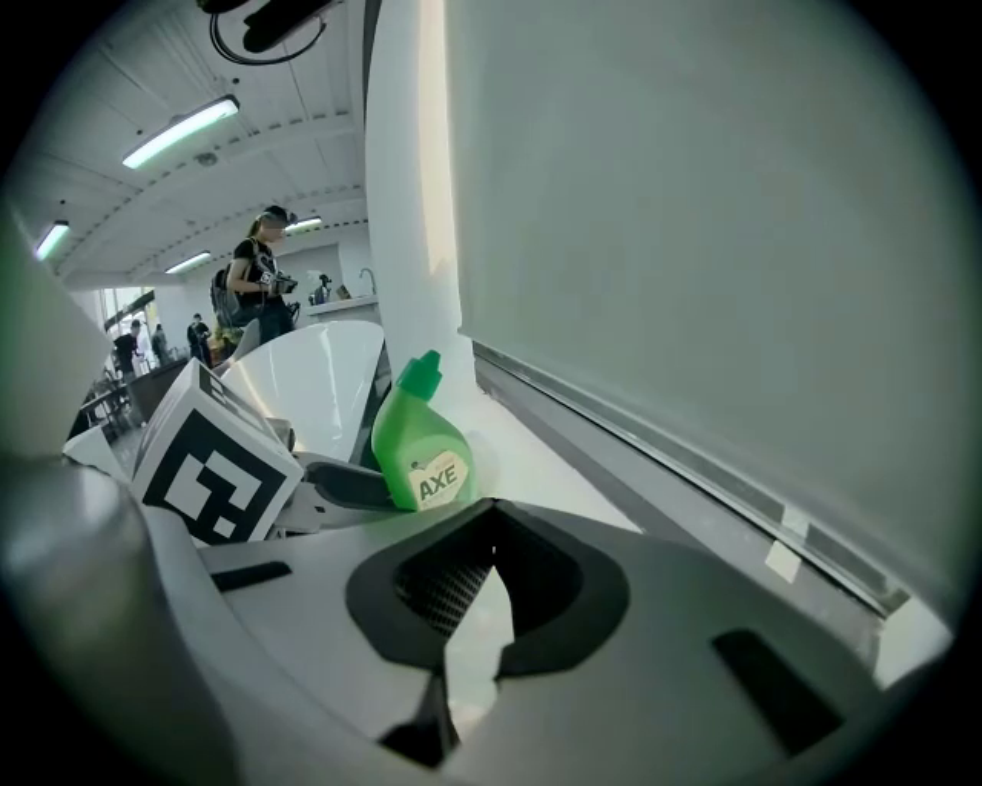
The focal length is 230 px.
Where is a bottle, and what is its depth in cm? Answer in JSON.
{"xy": [424, 456], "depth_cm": 17.9}
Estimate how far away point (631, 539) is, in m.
0.063
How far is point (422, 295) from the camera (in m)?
0.479
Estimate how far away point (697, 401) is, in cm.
9.9
